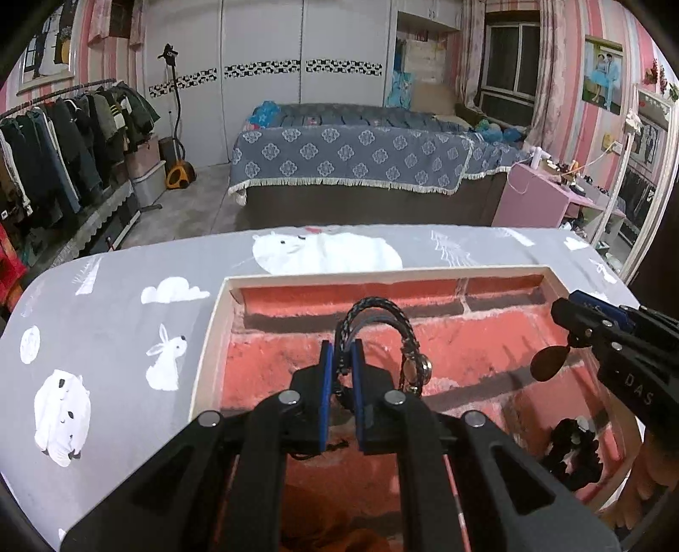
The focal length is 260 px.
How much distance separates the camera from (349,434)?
0.141 m

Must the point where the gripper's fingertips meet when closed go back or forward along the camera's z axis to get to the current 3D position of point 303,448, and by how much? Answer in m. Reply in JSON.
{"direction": "back", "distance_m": 0.069}

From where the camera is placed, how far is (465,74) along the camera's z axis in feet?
7.066

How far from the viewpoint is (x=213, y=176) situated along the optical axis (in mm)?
2562

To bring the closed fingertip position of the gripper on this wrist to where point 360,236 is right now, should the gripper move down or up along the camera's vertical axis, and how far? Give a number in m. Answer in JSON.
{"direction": "up", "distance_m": 0.084}

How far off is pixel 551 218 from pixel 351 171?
3.996 feet

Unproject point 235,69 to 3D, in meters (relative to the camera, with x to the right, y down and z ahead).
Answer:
(-1.197, -2.403, 2.092)

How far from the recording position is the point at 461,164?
1.309m

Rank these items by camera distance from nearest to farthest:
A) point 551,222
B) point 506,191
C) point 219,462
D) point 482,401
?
1. point 219,462
2. point 482,401
3. point 551,222
4. point 506,191

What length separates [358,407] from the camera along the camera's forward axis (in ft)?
0.252

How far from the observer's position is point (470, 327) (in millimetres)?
207

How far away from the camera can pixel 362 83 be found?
251.0 centimetres

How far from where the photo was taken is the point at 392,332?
203 millimetres

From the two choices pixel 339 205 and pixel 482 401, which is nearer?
pixel 482 401

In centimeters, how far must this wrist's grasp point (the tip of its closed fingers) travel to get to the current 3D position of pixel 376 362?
6.5

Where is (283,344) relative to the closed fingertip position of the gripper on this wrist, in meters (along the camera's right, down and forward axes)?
(-0.043, 0.015, 0.062)

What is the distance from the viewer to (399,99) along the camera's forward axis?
2.661m

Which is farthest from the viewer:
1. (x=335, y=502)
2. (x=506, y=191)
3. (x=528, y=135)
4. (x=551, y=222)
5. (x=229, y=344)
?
(x=528, y=135)

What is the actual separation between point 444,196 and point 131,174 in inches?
104.68

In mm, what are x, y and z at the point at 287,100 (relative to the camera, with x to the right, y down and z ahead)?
(-613, -2088, 2513)

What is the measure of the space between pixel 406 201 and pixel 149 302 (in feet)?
4.602

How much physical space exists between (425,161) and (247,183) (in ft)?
3.065

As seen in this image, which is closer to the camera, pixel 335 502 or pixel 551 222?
pixel 335 502

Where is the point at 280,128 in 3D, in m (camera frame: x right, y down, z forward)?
(-0.282, -0.714, 1.071)

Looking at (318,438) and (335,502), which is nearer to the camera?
(318,438)

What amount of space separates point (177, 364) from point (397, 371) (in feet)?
0.560

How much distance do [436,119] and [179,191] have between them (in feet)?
9.588
